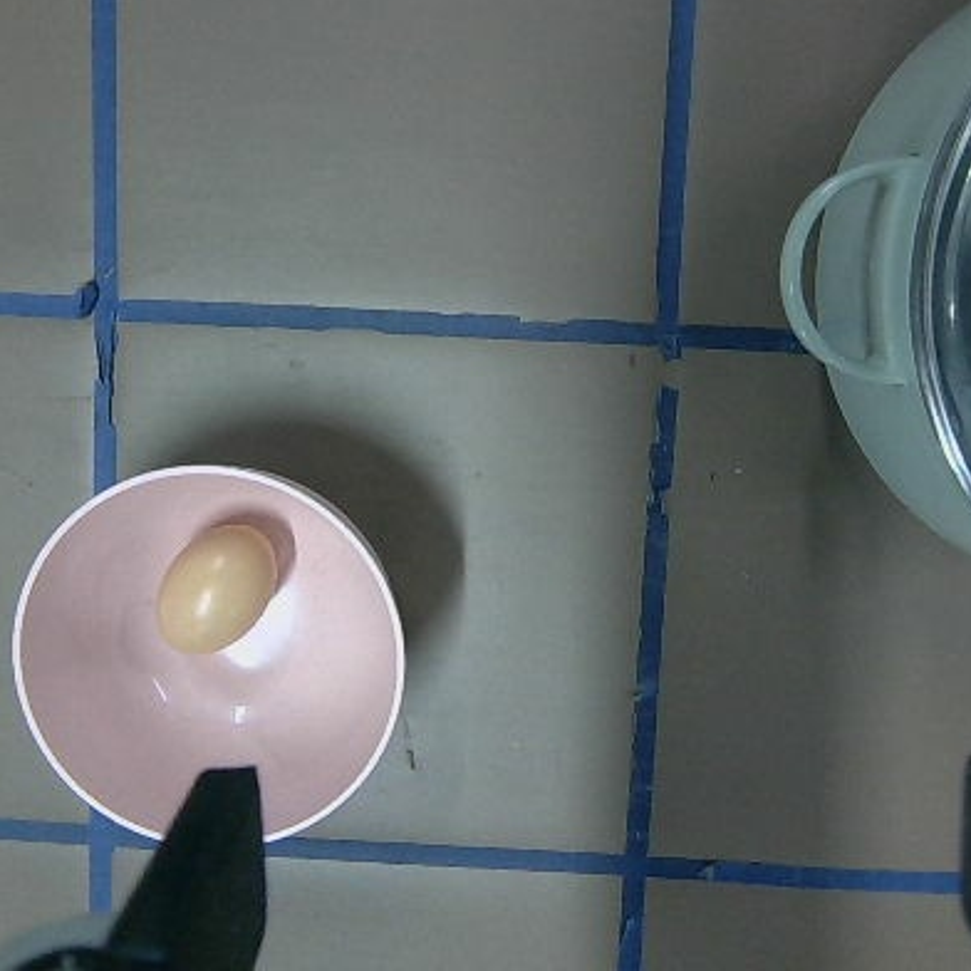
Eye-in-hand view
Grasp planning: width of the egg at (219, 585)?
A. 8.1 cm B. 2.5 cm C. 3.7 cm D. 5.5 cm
D
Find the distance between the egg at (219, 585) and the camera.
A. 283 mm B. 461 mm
B
